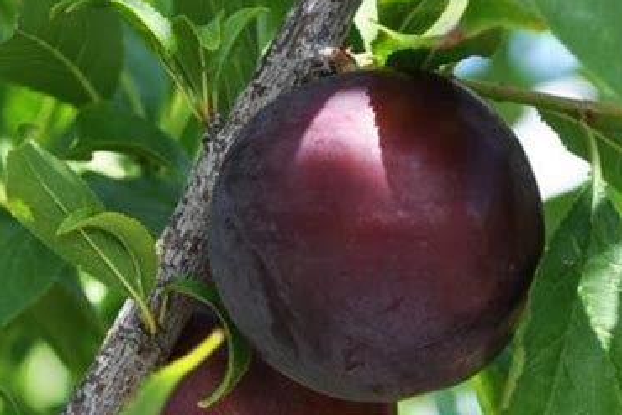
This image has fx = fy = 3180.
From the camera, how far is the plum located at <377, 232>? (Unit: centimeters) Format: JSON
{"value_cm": 53.2}

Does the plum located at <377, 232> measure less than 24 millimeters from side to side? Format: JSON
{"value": false}

